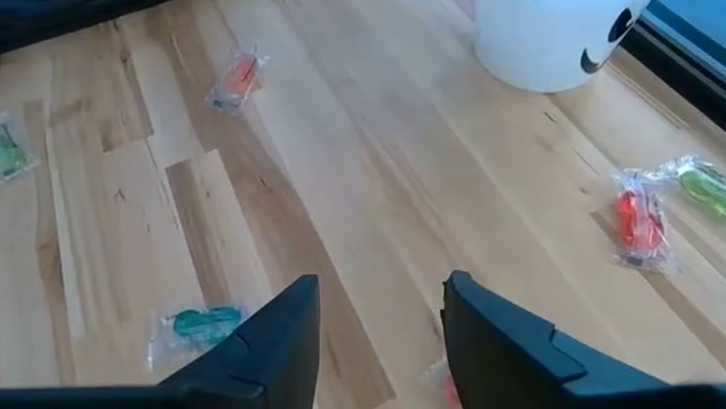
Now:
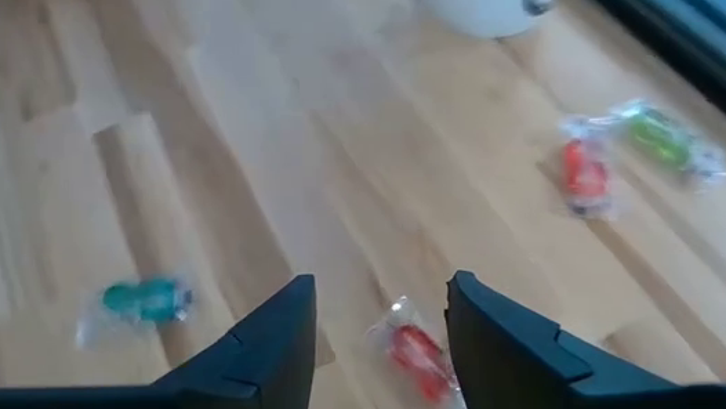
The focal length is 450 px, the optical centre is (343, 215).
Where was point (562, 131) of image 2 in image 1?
[616, 184]
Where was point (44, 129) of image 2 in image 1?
[122, 160]
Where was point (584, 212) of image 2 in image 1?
[640, 263]
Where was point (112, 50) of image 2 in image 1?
[186, 91]
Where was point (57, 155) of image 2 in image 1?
[133, 185]
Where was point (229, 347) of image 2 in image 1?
on the gripper
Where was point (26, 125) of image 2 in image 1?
[106, 156]
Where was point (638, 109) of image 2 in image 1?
[692, 166]
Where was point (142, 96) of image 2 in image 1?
[213, 134]
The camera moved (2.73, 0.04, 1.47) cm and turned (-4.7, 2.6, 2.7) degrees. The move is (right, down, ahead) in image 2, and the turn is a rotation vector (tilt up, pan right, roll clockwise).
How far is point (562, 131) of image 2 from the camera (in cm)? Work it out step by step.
Match in image 1: (616, 184)
Lens distortion: small
Without the rotation = (616, 184) rotated by (4.7, -2.6, -2.7) degrees = (589, 136)
Shift in x = 589 - 562 = 27 px
Pixels from centre = 589 - 343 = 246 px
Depth = (focal length * move right - pixels from centre * move ahead) / shift = (450 * 2.73 - 246 * 1.47) / 27 = (1228.5 - 361.62) / 27 = 866.88 / 27 = 32.1 cm
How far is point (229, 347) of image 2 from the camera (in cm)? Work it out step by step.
Match in image 1: it moves with the camera, so can't triangulate
Estimated depth ≈ 6.8 cm
